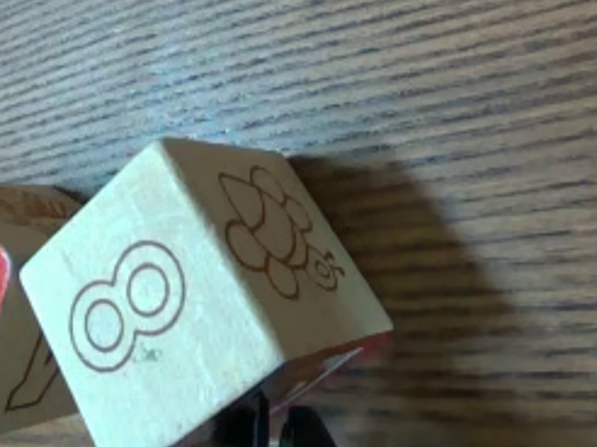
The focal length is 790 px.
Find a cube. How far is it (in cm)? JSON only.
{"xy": [207, 302], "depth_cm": 8.6}
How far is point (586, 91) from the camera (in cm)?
9.7
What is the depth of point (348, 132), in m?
0.113
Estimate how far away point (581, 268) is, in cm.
9.5
